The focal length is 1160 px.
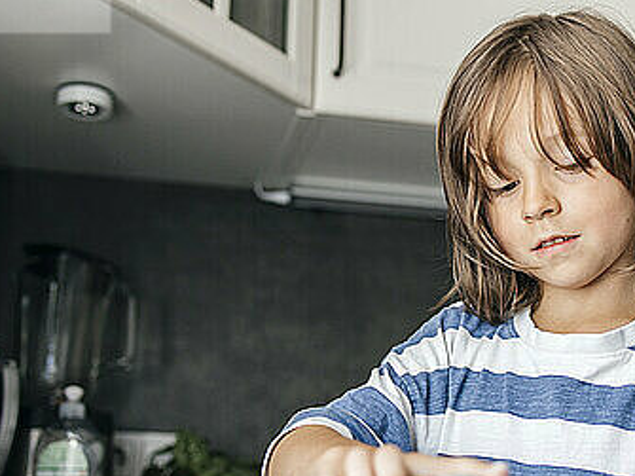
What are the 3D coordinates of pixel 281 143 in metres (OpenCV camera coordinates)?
(-0.05, -0.14, 1.70)

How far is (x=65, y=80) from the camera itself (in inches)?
60.2

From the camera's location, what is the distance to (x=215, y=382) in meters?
1.80

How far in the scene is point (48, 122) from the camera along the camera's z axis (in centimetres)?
166

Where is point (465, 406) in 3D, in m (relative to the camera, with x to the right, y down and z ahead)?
(0.12, 0.14, 0.96)

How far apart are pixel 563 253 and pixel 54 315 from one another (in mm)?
961

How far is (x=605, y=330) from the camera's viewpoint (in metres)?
0.96

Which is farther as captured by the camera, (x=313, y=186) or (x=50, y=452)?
(x=313, y=186)

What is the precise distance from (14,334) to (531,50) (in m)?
1.02

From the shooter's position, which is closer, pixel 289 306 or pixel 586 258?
pixel 586 258

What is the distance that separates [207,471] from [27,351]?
0.31 m

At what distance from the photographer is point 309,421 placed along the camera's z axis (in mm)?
809

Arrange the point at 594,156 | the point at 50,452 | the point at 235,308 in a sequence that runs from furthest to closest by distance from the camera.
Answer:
the point at 235,308 > the point at 50,452 > the point at 594,156

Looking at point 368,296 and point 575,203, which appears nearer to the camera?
point 575,203

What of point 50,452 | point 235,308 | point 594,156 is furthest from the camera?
point 235,308

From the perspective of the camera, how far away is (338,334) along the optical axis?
6.12 ft

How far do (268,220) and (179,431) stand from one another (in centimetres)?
37

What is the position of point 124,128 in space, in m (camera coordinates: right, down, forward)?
(-0.27, -0.15, 1.67)

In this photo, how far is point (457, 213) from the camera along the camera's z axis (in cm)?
102

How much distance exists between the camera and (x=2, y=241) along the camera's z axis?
1772 mm

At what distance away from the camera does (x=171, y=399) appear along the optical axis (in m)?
1.78

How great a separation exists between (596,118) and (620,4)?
851 millimetres

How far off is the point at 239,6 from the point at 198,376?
0.60 m
